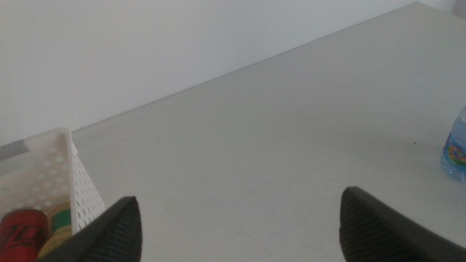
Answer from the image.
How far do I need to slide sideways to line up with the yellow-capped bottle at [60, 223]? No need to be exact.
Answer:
Left 9 in
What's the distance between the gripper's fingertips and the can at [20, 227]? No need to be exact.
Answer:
15 in
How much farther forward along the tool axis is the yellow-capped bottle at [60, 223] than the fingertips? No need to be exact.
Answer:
9 in
